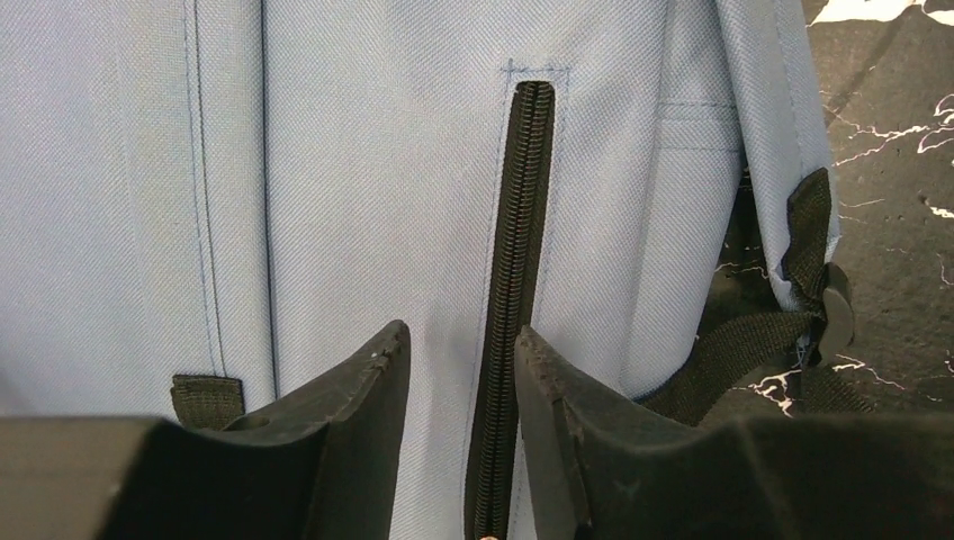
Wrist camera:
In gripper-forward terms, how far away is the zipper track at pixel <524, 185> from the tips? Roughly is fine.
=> 3cm
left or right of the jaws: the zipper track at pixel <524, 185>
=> right
